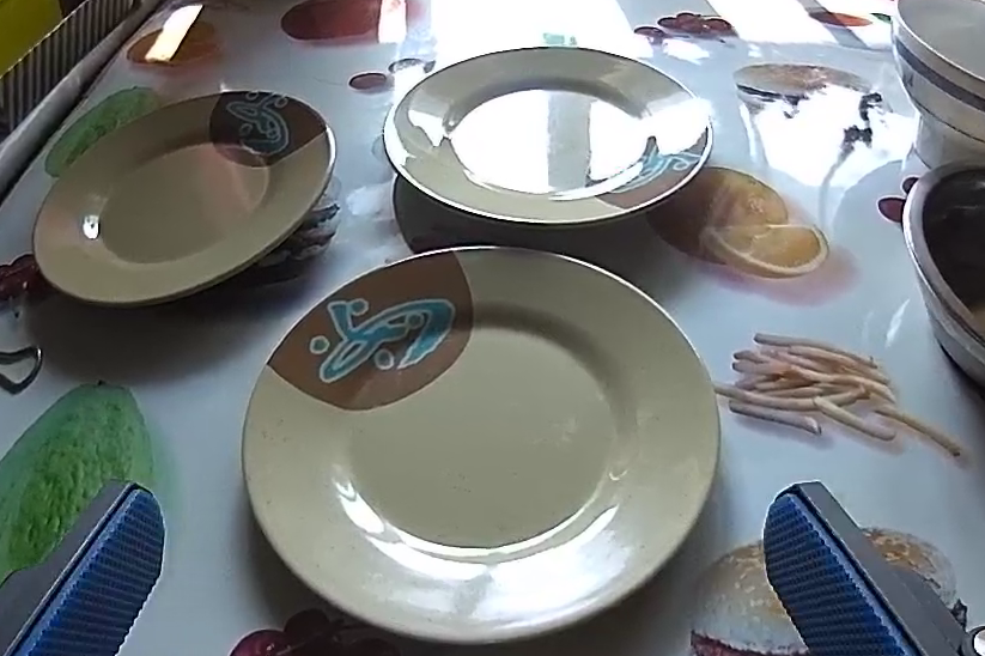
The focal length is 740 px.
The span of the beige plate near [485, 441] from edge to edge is 14.7 cm.
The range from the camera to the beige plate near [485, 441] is 23.0 cm.
